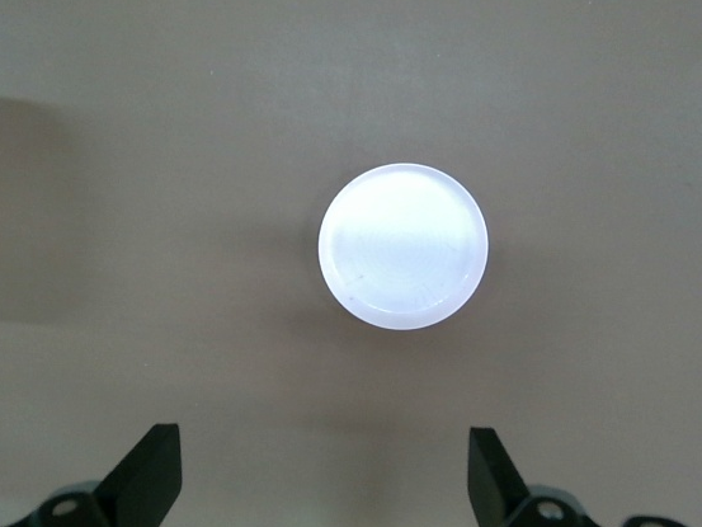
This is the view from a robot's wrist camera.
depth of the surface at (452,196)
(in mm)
524
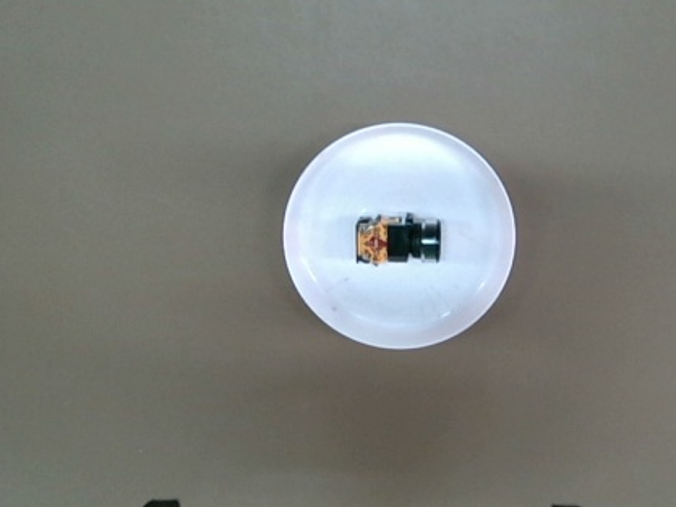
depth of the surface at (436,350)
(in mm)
536
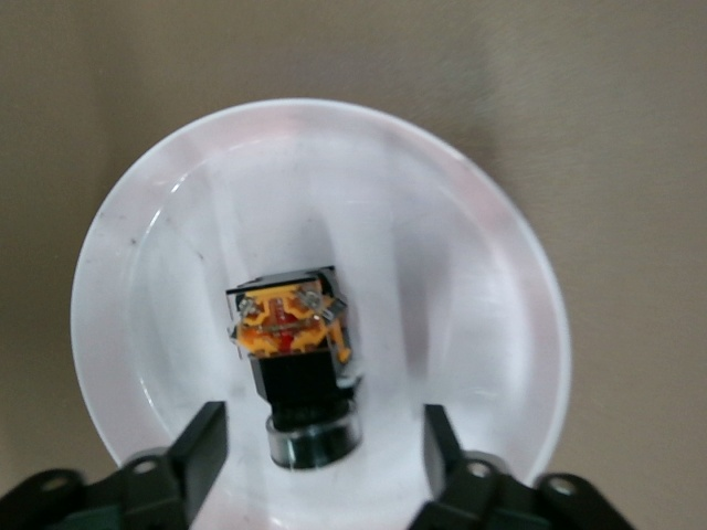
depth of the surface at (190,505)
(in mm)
119
